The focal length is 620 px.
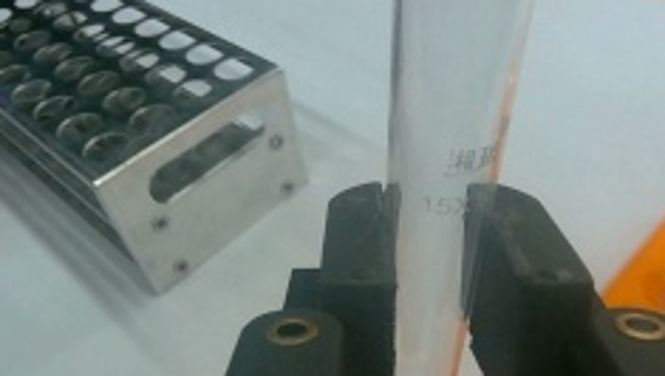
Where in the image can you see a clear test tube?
(451, 159)

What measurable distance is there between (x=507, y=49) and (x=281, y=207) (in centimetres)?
26.8

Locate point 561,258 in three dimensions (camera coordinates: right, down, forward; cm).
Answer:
(3.0, 0.9, 7.9)

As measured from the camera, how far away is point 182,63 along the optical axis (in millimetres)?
309

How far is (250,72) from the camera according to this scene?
29.7 centimetres

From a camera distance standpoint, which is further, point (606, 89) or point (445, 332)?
point (606, 89)

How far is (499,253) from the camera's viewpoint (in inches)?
3.28

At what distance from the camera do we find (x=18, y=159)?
0.375 m

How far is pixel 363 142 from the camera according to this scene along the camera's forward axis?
0.363m

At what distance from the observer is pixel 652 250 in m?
0.217

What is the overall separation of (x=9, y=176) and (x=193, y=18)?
0.190 metres

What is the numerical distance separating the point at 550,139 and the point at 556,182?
1.35 inches

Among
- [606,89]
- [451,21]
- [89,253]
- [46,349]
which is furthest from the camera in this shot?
[606,89]

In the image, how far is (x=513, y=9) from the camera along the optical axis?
0.070 m

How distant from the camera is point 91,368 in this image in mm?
277

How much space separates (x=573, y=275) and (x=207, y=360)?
223 mm

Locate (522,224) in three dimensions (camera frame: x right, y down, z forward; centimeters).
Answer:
(2.8, 0.5, 8.8)

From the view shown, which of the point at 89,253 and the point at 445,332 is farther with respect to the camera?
the point at 89,253
